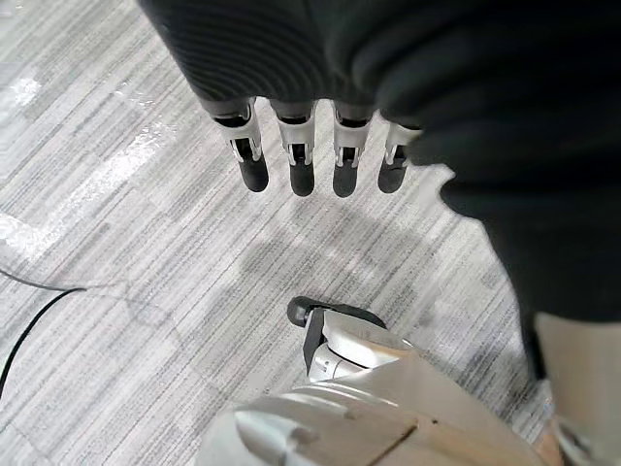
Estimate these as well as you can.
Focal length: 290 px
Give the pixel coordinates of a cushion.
Cushion not visible.

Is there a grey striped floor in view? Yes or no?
Yes.

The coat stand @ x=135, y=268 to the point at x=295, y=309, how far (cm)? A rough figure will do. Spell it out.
Not visible.

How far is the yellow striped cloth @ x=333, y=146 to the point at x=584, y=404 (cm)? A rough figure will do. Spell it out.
Not in this picture.

